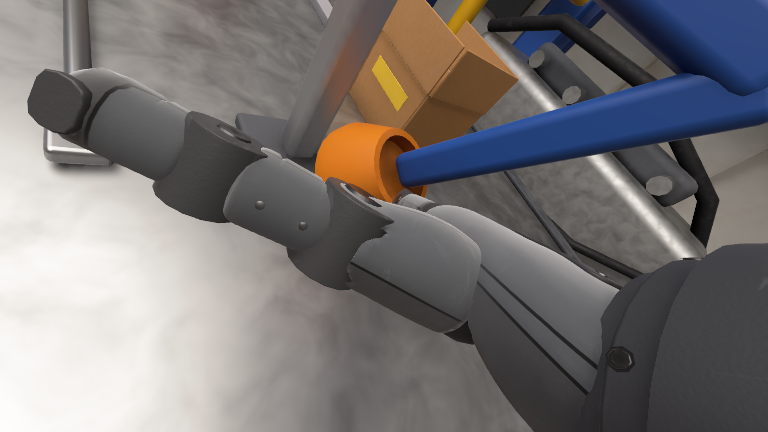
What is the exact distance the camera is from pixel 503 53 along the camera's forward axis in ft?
5.472

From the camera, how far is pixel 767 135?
2.245 m

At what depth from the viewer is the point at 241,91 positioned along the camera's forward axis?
1.223ft

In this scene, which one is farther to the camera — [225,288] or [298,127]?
[298,127]

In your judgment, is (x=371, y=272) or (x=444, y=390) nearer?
(x=371, y=272)

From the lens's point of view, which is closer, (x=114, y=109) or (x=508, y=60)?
(x=114, y=109)

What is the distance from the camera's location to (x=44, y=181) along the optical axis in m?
0.207

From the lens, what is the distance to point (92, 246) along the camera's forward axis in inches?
7.92

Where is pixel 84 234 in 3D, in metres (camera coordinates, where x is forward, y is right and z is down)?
(0.203, -0.214, 0.013)

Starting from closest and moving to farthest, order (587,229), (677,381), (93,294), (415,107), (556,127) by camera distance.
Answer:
(677,381), (556,127), (93,294), (415,107), (587,229)

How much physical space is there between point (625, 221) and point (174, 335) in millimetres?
1680

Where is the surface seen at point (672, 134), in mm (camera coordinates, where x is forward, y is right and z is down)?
(133, 135, -38)

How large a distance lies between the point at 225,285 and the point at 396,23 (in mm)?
419

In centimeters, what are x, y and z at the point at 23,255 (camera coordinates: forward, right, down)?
(18.0, -22.9, 2.5)

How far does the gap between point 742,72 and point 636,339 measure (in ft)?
0.479

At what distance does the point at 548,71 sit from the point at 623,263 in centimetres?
110.5

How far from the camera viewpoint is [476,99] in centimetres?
44.0

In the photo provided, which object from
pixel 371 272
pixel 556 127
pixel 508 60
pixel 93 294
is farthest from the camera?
pixel 508 60

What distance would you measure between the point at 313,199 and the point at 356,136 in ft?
0.603

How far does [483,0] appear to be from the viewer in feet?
7.270

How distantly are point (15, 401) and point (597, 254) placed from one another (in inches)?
66.44

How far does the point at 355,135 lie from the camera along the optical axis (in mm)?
240

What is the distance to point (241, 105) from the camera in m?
0.359
